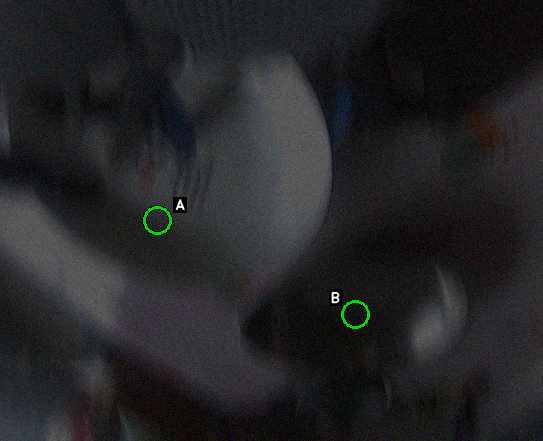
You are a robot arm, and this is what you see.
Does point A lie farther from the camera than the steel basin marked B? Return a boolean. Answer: False
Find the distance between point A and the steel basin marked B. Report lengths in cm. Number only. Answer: 19.6
